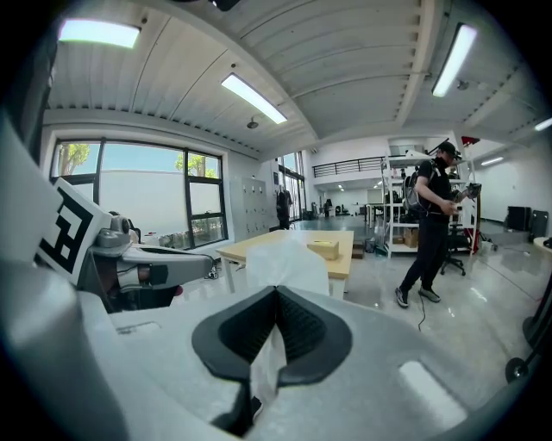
Prompt: Roughly how far is the surface at [290, 135] from the surface at [334, 169] in the actual scene, in feet? Use a full sentence.
Response: The distance from the surface at [290, 135] to the surface at [334, 169] is 8.5 feet.

Prompt: Estimate the real-world distance between the surface at [327, 169] and the surface at [247, 226]. Give it in feet. Use a full sentence.
Response: The surface at [327, 169] and the surface at [247, 226] sit about 12.8 feet from each other.

Prompt: The surface at [327, 169] is less than 30 feet from camera, true? Yes or no?
Response: Yes.

Prompt: Tell me the distance between the camera and the surface at [187, 166]. Give it in feet. Use a full sentence.
Response: The surface at [187, 166] has a depth from the camera of 7.5 feet.

